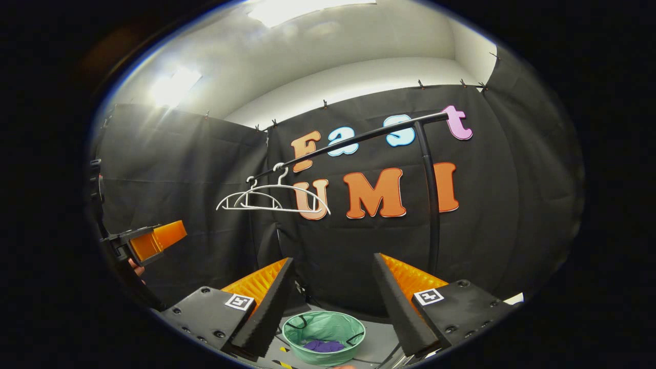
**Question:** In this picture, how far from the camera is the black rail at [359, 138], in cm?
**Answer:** 36.6 centimetres.

